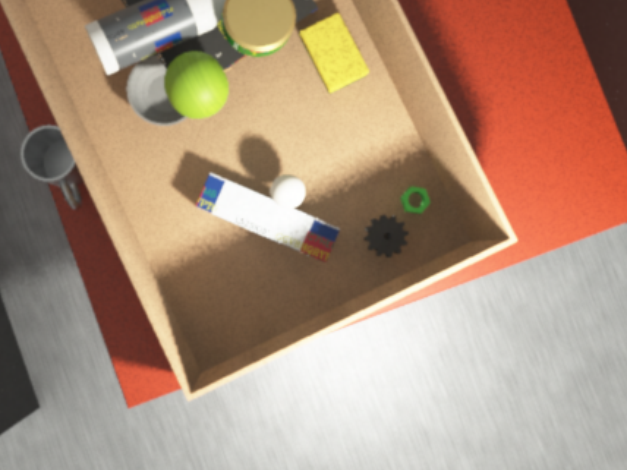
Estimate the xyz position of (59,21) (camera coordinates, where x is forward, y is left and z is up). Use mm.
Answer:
(1057, 335, 282)

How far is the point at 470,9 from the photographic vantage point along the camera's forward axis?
1.096 meters

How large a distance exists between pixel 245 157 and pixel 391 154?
19.2 centimetres

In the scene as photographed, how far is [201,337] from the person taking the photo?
105.9 centimetres

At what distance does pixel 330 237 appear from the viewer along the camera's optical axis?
1.034 metres

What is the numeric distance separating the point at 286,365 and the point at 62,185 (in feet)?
2.771

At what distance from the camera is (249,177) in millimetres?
1068

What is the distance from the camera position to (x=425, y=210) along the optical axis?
108.2 cm

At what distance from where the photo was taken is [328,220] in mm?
1073

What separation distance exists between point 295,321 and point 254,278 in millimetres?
76

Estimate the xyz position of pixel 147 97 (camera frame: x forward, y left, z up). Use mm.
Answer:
(1057, 217, 180)

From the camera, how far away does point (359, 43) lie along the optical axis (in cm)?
108.2

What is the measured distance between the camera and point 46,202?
1685 mm

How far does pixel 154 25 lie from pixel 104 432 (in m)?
1.022

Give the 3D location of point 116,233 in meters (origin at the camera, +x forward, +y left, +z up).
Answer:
(0.902, 0.219, 0.001)

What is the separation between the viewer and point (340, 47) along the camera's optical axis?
41.57 inches
